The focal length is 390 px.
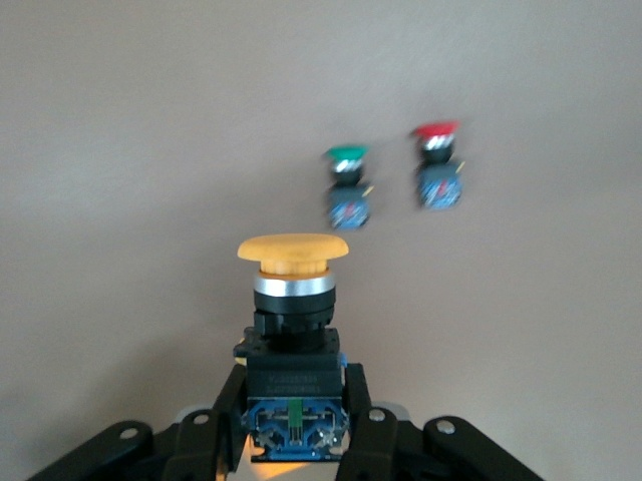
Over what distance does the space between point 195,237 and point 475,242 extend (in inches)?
12.05

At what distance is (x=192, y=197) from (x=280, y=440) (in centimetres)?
32.7

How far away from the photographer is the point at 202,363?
0.475m

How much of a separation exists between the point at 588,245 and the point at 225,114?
1.330 feet

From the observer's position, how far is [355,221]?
39.0cm

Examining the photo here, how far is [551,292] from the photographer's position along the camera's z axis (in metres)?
0.430

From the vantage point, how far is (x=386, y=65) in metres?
0.370

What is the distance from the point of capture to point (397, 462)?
104 mm

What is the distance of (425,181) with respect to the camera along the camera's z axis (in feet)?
1.232

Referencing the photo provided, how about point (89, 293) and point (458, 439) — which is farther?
point (89, 293)

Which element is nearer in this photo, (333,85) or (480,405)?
(333,85)

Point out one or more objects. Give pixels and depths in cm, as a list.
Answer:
- button (293,302): 13.8 cm

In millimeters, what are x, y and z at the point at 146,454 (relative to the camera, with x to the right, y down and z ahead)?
(-49, 59, 106)

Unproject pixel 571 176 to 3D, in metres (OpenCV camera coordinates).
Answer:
(0.253, -0.067, 0.392)

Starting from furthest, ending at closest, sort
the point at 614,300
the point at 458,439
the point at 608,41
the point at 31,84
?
1. the point at 614,300
2. the point at 31,84
3. the point at 608,41
4. the point at 458,439

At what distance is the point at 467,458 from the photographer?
0.095m

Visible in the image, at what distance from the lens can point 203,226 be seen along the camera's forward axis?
42.5 cm

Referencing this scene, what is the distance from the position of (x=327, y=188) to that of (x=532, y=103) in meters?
0.216
